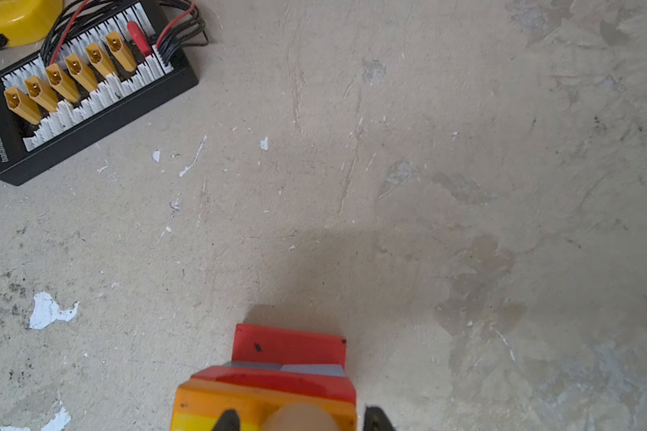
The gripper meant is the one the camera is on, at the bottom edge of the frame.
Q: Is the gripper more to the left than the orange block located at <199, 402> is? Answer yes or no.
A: no
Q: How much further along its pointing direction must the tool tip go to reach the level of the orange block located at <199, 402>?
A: ~0.014 meters
